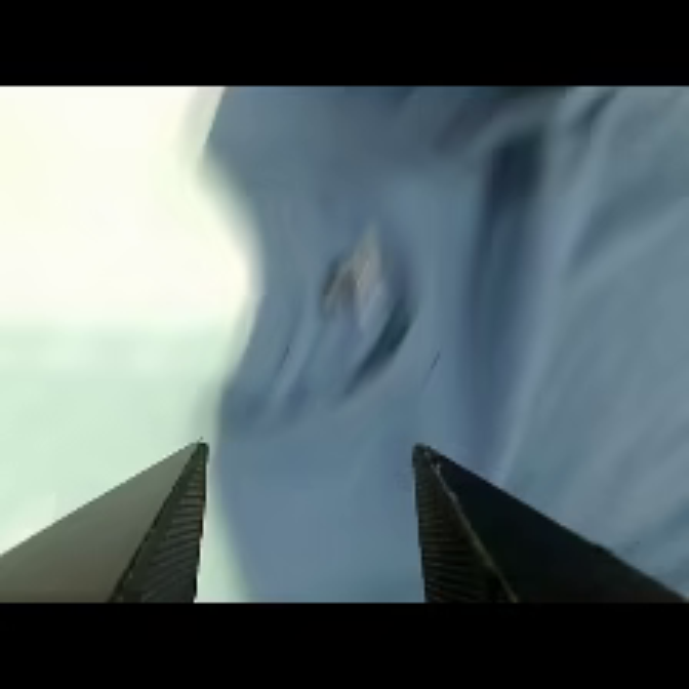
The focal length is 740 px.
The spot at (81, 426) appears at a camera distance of 0.332 metres.
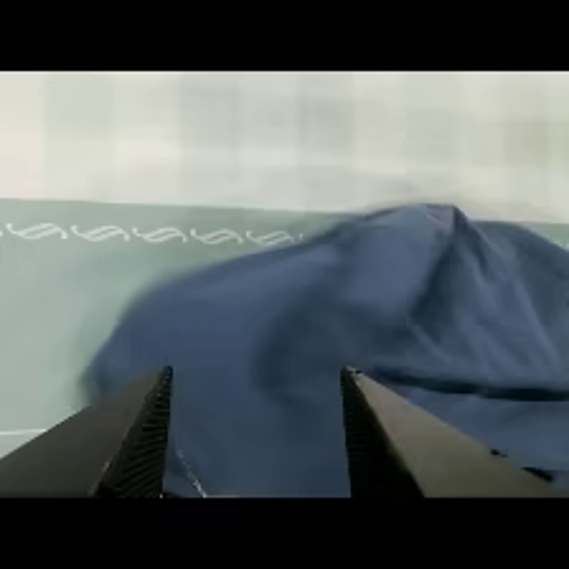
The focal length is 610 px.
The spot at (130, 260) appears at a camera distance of 0.353 metres.
